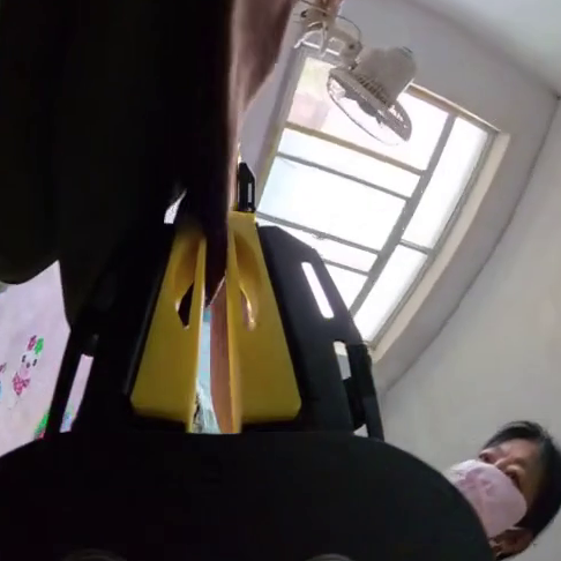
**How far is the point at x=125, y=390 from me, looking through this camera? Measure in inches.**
2.5 inches, roughly.

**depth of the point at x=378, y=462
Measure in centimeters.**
5.7 centimeters from the camera.

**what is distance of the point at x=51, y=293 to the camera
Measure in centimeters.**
Roughly 50.4 centimeters from the viewpoint.

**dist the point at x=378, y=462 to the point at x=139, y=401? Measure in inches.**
About 1.9 inches, straight-line.

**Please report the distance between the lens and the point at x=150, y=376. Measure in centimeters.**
Approximately 6.8 centimeters.

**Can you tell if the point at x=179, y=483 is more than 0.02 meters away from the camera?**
yes

